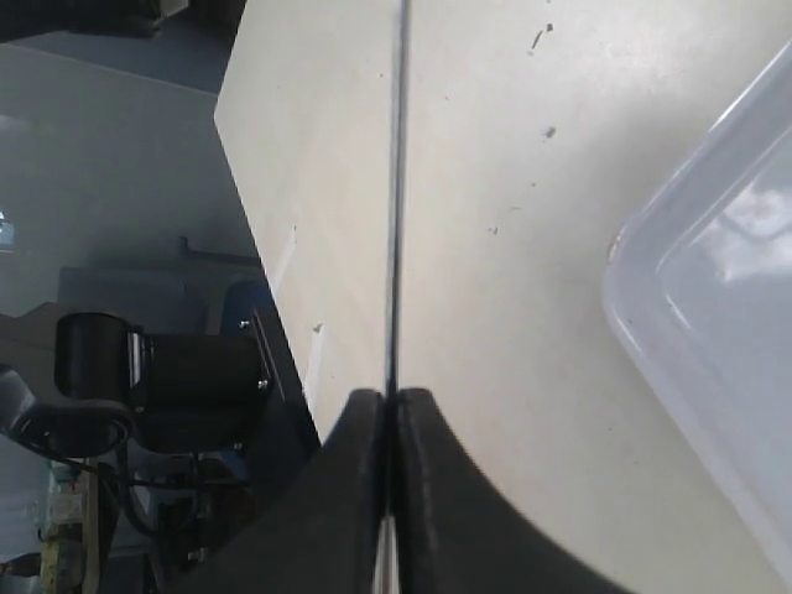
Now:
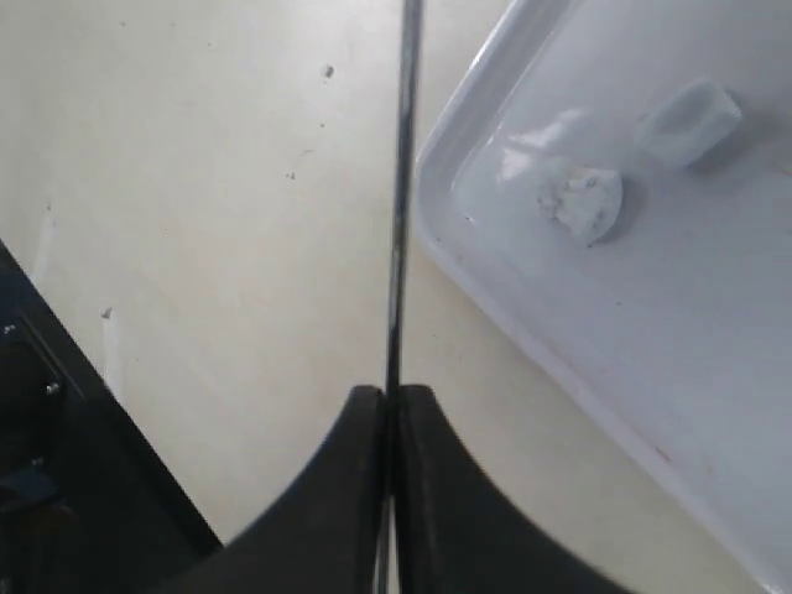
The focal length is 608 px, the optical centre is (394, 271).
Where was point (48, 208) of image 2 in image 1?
[295, 228]
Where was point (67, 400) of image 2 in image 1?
[270, 397]
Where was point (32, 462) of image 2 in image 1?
[234, 444]
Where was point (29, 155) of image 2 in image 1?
[291, 181]
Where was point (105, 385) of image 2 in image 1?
[303, 392]
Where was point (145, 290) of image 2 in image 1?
[350, 314]
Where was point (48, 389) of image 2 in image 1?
[260, 384]
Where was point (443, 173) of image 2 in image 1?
[650, 251]
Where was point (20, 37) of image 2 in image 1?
[305, 82]
